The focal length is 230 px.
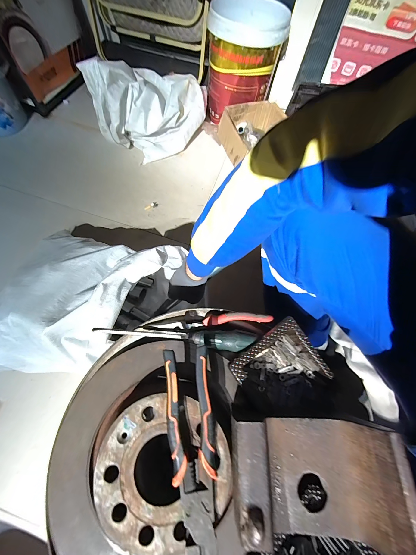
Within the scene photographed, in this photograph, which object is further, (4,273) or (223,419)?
(4,273)

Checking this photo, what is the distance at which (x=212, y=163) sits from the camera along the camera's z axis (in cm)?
97.7

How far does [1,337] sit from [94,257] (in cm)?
24.8

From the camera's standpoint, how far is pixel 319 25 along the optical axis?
894 millimetres

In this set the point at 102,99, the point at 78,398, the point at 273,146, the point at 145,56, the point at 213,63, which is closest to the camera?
the point at 273,146

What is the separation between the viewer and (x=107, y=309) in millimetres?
427

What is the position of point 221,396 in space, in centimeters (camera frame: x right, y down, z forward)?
(1.7, 16.3, 30.9)

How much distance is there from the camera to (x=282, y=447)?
255mm

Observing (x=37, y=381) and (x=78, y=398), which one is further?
(x=37, y=381)

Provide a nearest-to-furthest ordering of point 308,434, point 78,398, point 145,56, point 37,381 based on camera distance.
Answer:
point 308,434
point 78,398
point 37,381
point 145,56

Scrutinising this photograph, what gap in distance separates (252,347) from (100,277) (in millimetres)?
409

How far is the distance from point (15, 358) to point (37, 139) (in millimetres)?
883

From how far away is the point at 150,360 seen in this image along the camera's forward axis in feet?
1.048

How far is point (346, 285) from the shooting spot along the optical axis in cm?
29.9

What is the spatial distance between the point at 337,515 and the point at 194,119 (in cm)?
109.3

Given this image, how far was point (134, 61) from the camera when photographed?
1128mm

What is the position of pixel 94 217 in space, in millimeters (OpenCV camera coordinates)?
(-409, -212, 793)

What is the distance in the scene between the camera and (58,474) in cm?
26.0

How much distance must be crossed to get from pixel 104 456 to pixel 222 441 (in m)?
0.129

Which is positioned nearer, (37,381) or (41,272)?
(41,272)

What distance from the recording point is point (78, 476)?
0.855ft

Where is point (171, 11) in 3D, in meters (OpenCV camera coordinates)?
(-0.145, -1.019, 0.859)

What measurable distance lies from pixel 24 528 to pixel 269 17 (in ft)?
5.417
